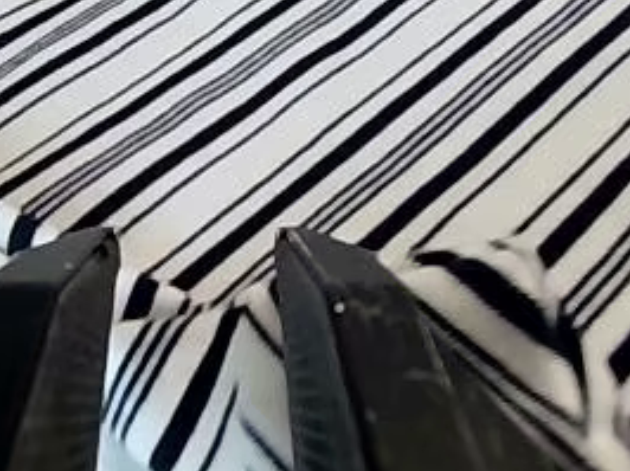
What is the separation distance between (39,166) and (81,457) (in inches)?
3.17

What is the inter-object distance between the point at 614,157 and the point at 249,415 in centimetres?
8.8

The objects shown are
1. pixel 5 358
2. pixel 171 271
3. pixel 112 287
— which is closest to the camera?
pixel 5 358

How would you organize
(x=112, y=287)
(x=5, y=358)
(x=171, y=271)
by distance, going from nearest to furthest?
1. (x=5, y=358)
2. (x=112, y=287)
3. (x=171, y=271)

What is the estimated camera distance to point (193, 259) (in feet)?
0.415

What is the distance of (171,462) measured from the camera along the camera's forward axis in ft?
0.335

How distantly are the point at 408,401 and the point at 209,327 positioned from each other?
53 millimetres

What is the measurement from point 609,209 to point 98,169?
96 mm

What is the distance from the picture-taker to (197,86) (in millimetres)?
153

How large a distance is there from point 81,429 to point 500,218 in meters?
0.087

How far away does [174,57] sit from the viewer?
15.8cm

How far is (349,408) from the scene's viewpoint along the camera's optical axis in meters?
0.064

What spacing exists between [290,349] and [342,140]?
0.065m

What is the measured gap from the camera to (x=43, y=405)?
0.062 m

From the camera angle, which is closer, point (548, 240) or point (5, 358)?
point (5, 358)

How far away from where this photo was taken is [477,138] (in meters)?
0.147

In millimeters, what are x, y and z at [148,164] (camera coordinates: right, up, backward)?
(-34, 14, -140)

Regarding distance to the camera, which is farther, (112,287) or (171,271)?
(171,271)

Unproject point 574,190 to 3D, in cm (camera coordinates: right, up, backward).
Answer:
(4.7, 0.8, -14.0)

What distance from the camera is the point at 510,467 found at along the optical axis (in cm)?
6.2

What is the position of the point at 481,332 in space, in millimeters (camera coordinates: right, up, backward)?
(23, -13, -103)

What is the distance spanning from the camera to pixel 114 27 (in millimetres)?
164
